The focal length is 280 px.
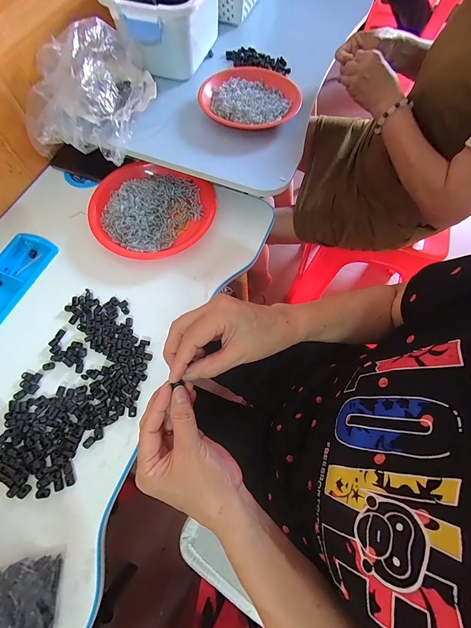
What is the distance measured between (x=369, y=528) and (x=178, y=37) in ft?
2.66

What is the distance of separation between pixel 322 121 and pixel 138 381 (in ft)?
2.62

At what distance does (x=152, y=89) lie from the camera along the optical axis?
58.3 cm

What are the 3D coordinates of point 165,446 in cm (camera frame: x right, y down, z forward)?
(-6.5, 12.3, 26.3)

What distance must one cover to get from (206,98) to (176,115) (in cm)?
10.8

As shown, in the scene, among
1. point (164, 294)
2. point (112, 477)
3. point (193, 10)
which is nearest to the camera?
point (112, 477)

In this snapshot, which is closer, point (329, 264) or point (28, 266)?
point (28, 266)

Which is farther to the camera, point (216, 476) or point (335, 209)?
point (335, 209)

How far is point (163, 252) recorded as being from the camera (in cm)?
50.7

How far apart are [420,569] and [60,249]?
24.61 inches

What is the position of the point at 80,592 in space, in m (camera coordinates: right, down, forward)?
(-0.184, 0.331, 0.337)

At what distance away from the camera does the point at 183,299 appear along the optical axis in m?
0.48

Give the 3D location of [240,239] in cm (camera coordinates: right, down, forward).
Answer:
(1.0, -14.3, 54.0)

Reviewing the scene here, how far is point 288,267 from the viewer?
124.3 cm

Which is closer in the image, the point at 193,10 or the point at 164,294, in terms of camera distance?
the point at 164,294

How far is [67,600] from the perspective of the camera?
335 millimetres

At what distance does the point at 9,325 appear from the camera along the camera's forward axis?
1.535 feet

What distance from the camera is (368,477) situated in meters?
0.23

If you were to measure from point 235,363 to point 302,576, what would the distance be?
19.9cm

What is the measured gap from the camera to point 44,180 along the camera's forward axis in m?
0.60

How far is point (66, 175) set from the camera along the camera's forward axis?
0.60 m

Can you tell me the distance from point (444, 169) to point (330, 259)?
0.39 metres

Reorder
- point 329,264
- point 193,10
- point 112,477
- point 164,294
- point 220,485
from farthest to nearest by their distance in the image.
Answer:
1. point 329,264
2. point 193,10
3. point 164,294
4. point 112,477
5. point 220,485
